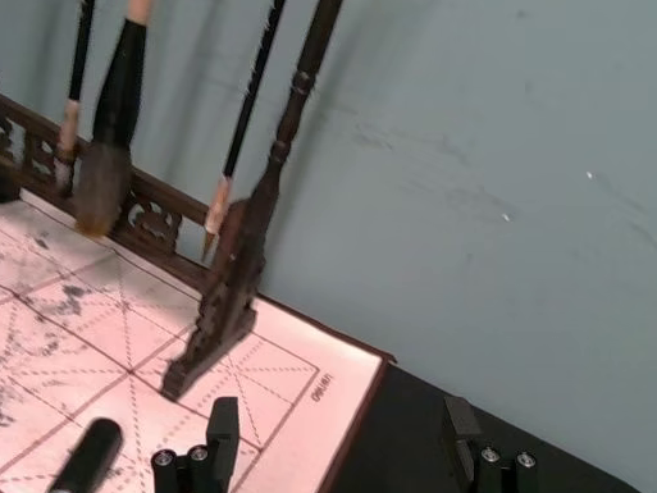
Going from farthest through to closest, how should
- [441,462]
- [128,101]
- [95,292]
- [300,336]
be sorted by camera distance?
[300,336], [95,292], [441,462], [128,101]

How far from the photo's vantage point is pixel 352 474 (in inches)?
12.21

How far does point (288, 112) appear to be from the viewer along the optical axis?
281 millimetres

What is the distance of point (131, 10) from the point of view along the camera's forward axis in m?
0.278

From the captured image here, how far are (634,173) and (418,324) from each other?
0.195 m

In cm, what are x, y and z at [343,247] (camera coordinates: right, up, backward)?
(1.3, -0.1, -42.8)

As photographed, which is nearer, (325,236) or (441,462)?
(441,462)

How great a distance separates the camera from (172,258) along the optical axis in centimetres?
34.5

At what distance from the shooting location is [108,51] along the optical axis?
43.9 centimetres

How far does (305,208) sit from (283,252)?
46mm

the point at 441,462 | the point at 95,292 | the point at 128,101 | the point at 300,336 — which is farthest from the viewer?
the point at 300,336

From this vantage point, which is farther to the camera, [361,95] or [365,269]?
[365,269]

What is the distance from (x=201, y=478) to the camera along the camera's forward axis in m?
0.130

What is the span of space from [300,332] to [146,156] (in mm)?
212

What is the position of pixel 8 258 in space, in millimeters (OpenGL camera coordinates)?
(-242, -9, -373)

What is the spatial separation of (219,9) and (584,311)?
1.213 feet

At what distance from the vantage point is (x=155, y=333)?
360 mm

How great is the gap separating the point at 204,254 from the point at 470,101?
0.714 ft

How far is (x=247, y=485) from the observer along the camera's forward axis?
278 mm

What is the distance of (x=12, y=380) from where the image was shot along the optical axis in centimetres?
28.3

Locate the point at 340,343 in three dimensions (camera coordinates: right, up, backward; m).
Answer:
(0.010, -0.083, -0.429)

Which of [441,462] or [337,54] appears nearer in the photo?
[441,462]

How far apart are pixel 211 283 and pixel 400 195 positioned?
0.550ft
